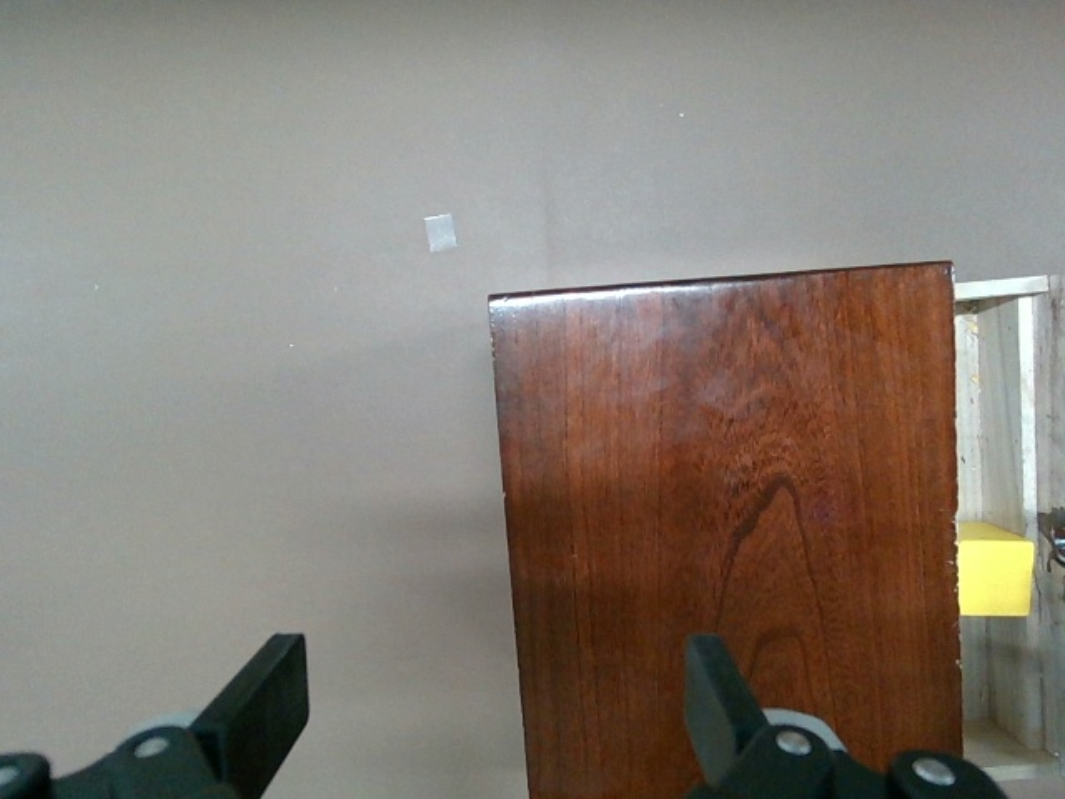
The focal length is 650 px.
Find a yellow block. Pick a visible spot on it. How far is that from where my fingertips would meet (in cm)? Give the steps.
Where the fingertips would meet: at (497, 650), depth ≈ 16.4 cm
Yellow block: at (995, 558), depth ≈ 41.1 cm
Ahead = object depth - fingertip depth = 41.1 - 16.4 = 24.7 cm
Right of the fingertips ≈ 30.5 cm
Down from the fingertips ≈ 3.5 cm
Total distance = √(ahead² + right² + down²) = √(24.7² + 30.5² + 3.5²) = 39.4 cm
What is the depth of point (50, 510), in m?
0.592
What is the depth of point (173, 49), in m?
0.549
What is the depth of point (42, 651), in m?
0.605
